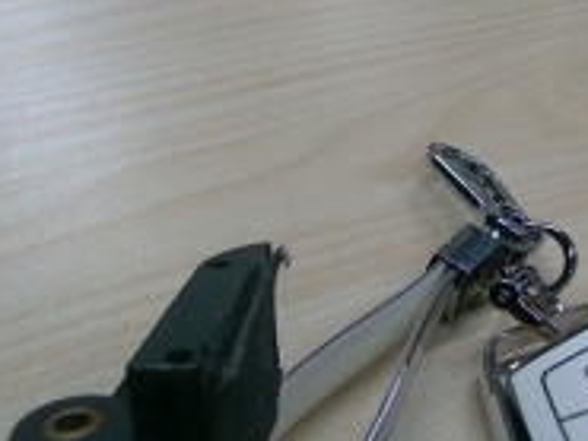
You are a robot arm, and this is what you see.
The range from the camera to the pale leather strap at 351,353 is 133 millimetres.
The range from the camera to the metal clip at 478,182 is 170 millimetres.
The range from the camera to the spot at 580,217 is 174 millimetres.
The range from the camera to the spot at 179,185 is 180 millimetres.
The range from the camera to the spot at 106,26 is 236 millimetres.
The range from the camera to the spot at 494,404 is 124 millimetres.
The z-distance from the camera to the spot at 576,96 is 216 millimetres.
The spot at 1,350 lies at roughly 143 millimetres from the camera.
